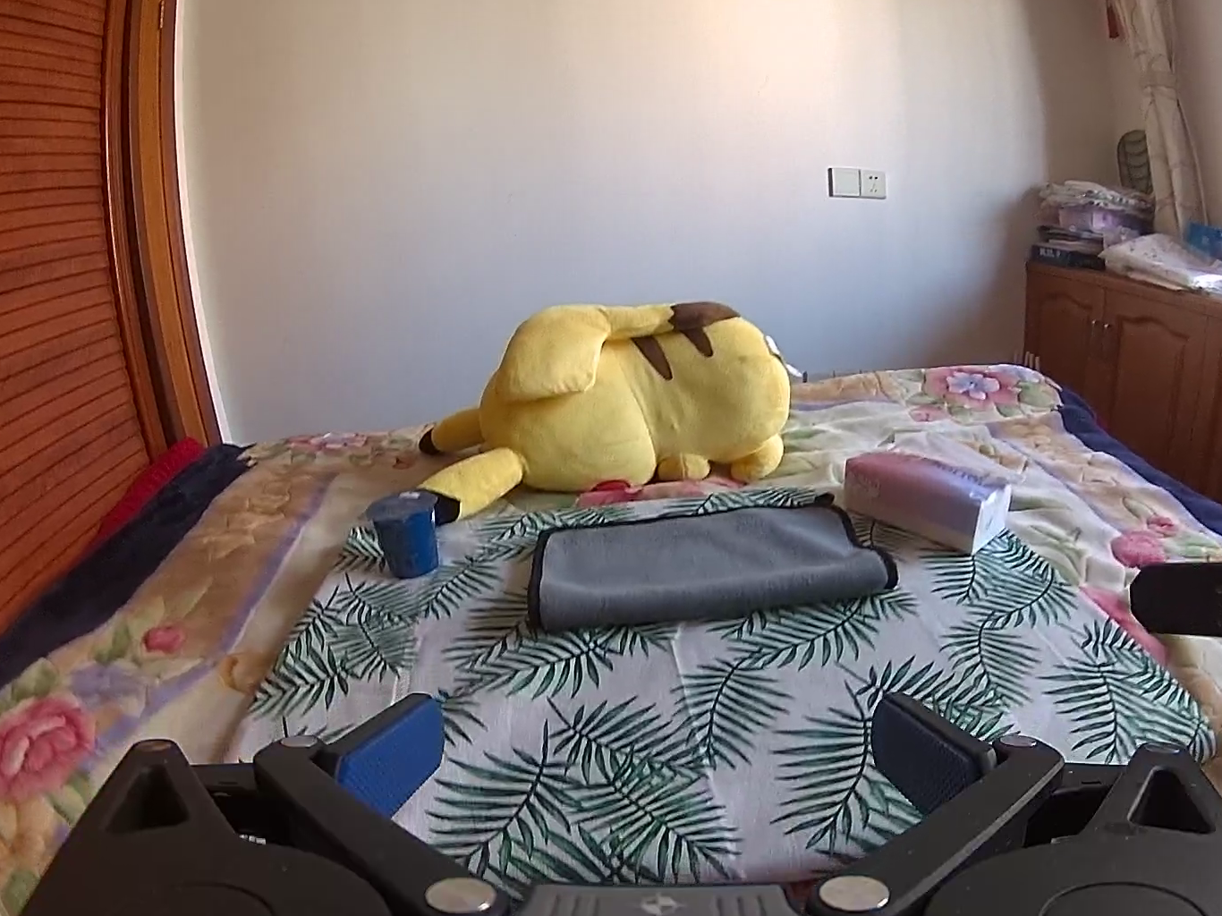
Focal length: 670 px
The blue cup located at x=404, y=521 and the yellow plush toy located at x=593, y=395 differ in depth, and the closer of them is the blue cup.
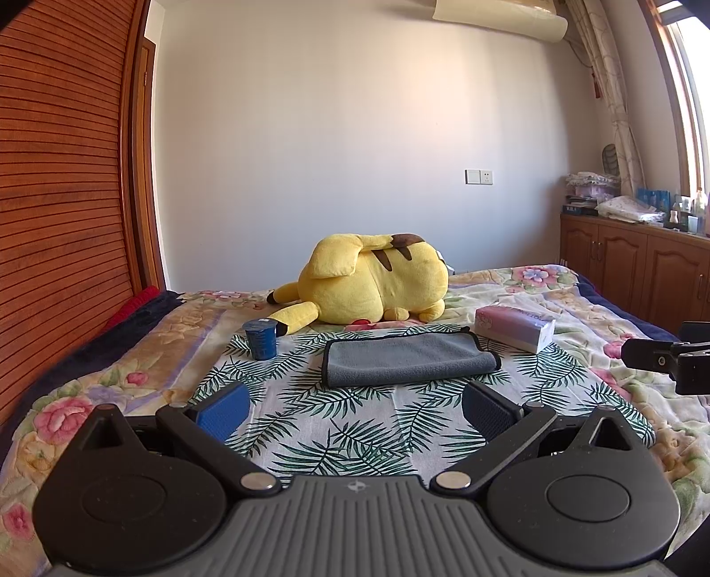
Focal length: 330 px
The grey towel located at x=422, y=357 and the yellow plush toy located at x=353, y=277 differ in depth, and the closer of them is the grey towel.
